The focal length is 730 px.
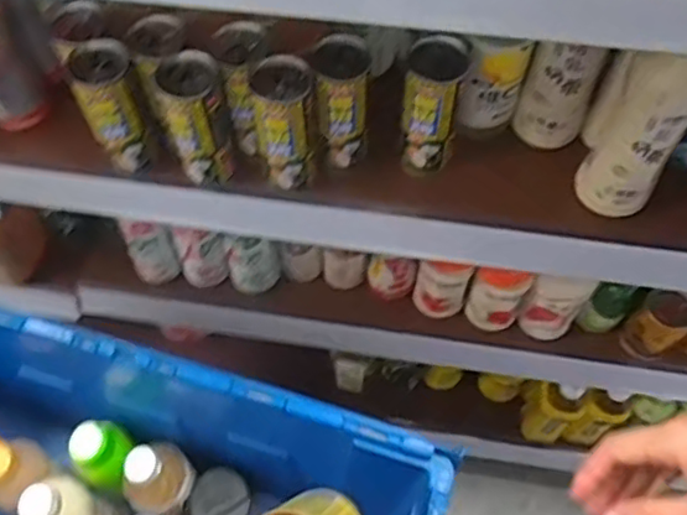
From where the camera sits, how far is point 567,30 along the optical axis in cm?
44.4

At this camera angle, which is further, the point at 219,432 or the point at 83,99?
the point at 219,432

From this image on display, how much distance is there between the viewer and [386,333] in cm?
96.5

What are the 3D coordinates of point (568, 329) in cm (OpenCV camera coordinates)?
(28.1, 9.0, 91.8)

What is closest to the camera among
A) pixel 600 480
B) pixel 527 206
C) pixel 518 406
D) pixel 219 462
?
pixel 600 480

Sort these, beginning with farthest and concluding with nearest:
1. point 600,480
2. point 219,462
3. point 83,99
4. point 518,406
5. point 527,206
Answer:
point 518,406, point 219,462, point 527,206, point 83,99, point 600,480

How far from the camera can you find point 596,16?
1.424ft

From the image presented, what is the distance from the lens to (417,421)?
1.18 m

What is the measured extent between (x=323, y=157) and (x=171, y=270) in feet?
1.11

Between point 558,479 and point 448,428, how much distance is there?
0.638ft

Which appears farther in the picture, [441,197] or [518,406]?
[518,406]

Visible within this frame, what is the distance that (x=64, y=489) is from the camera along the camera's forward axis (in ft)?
2.24

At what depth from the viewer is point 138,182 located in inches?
27.34

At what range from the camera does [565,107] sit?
66.1 centimetres

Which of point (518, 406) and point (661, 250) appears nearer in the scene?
point (661, 250)

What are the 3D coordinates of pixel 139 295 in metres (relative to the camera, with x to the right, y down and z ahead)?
(-0.281, 0.052, 0.989)

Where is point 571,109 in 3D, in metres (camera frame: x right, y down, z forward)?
(0.205, -0.133, 0.663)

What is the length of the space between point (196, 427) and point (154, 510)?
9.6 centimetres

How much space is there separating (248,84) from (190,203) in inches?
5.76

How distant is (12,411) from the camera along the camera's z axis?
0.83 meters

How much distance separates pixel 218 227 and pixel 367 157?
161mm

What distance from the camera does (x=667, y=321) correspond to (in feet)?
2.79

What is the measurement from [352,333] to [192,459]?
280 millimetres
